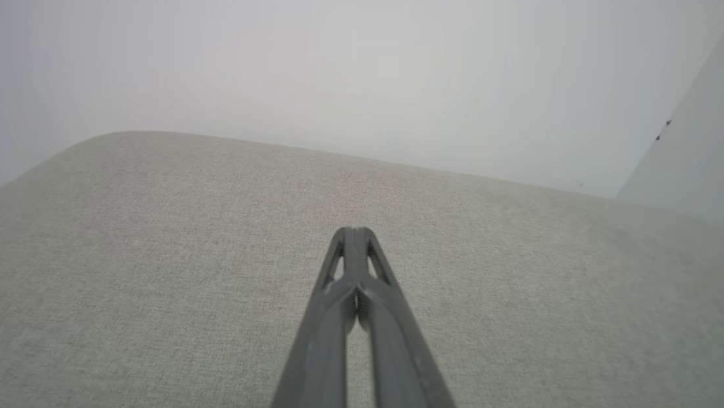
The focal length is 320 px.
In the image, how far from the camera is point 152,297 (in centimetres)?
22.5

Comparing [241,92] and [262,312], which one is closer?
[262,312]

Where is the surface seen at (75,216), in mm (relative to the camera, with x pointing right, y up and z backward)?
(-260, -12, -282)

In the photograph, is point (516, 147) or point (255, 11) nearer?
point (255, 11)

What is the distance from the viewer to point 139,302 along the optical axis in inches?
8.66

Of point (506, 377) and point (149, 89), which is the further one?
point (149, 89)

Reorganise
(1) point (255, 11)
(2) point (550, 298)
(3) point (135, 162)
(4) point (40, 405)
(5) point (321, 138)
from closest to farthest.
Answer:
(4) point (40, 405), (2) point (550, 298), (3) point (135, 162), (1) point (255, 11), (5) point (321, 138)

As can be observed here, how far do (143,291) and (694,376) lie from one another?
0.421 m

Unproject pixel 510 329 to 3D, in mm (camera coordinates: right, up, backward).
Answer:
(113, -95, -251)

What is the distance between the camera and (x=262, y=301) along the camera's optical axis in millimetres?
236

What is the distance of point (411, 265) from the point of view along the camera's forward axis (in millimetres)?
288

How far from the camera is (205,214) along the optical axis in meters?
0.306

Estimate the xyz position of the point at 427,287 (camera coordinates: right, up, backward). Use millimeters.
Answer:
(53, -68, -270)

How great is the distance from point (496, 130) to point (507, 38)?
0.568 ft

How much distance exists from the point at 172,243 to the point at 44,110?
58.7 centimetres

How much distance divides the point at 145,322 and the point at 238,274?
0.216 ft

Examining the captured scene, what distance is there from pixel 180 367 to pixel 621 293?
370 millimetres

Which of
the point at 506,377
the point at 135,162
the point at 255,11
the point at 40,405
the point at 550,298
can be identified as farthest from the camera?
the point at 255,11

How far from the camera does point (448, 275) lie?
0.935 ft

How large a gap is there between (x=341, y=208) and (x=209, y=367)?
0.189 meters

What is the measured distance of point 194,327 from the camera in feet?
0.696

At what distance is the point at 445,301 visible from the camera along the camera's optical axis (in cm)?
26.2

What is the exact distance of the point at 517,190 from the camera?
1.547 feet
